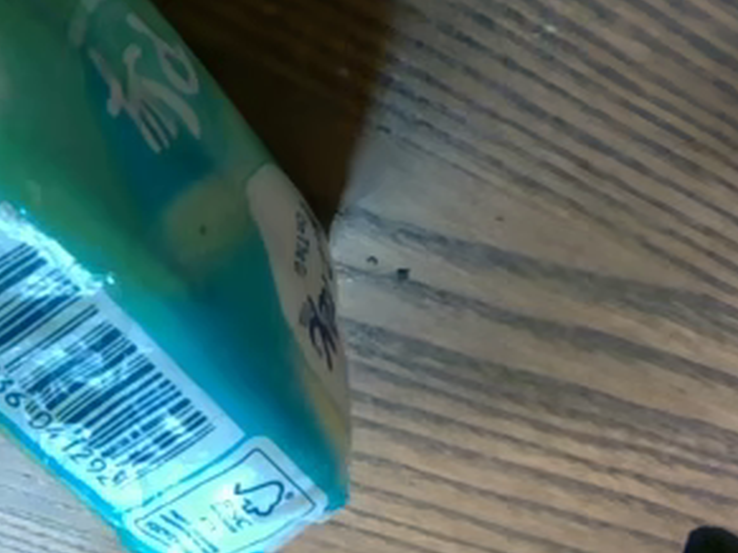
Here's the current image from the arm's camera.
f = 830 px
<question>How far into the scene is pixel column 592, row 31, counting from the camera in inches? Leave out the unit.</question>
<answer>4.2</answer>
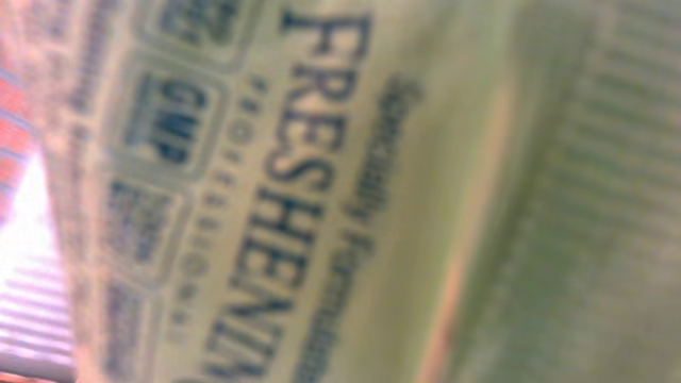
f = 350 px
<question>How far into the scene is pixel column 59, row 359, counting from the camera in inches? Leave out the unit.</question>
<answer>14.7</answer>
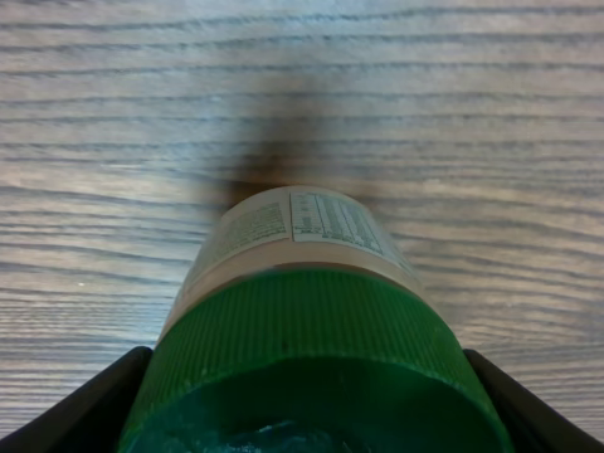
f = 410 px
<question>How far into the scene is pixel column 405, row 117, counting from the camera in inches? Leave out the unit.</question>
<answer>5.9</answer>
